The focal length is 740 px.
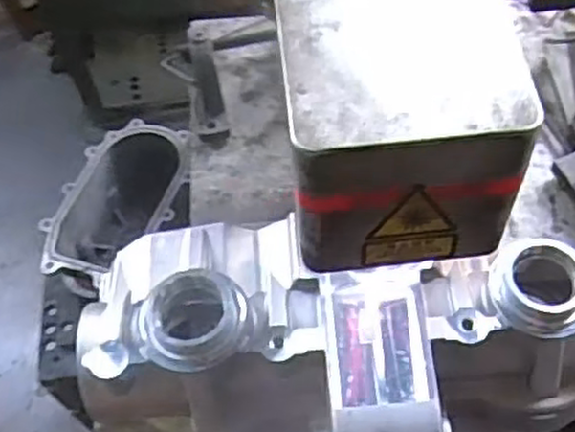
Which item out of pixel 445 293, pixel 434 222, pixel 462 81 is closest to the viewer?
pixel 462 81

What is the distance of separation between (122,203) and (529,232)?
0.67 metres

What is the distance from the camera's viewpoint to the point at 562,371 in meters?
0.58

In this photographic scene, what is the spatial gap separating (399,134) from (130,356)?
375 millimetres

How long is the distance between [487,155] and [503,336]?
1.138 ft

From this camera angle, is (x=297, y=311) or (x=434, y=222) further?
(x=297, y=311)

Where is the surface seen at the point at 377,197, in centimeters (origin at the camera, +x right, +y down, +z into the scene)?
(3.8, -0.8, 31.2)

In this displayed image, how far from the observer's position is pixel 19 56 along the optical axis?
7.141 feet

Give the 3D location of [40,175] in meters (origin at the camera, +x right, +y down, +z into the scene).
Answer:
(-0.604, -0.097, 1.908)

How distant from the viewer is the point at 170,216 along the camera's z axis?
107.5 centimetres

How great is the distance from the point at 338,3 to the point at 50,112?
5.951ft

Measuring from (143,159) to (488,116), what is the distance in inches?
37.77

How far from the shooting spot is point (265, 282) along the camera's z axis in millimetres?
630

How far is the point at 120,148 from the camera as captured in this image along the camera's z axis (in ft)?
3.88

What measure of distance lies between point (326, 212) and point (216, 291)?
280 mm

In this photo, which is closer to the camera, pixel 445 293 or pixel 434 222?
pixel 434 222

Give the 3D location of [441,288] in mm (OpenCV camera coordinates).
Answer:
(128, 60, 603)

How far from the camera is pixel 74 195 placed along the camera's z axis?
1.14 meters

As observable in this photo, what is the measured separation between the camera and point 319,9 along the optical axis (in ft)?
1.06

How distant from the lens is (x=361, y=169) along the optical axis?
11.48 inches

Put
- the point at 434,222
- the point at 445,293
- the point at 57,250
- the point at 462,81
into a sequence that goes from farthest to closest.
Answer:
the point at 57,250
the point at 445,293
the point at 434,222
the point at 462,81

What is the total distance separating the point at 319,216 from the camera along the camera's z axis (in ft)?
1.05

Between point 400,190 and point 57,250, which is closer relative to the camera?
point 400,190
